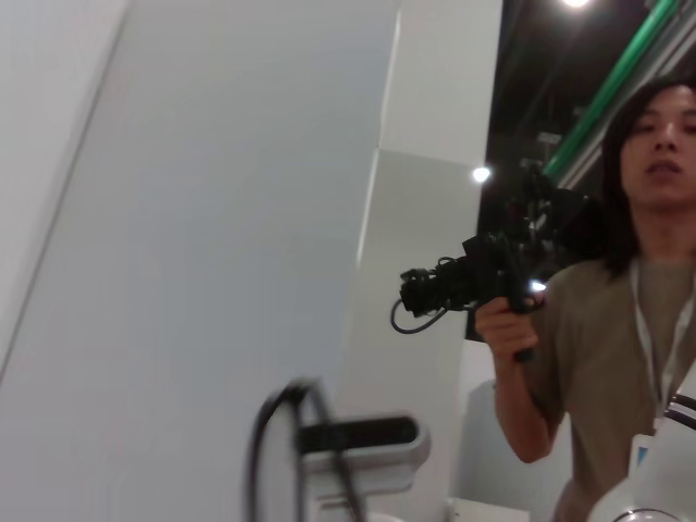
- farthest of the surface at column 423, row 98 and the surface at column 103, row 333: the surface at column 423, row 98
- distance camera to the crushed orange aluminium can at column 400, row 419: can't see any crushed orange aluminium can
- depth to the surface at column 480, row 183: 2.1m
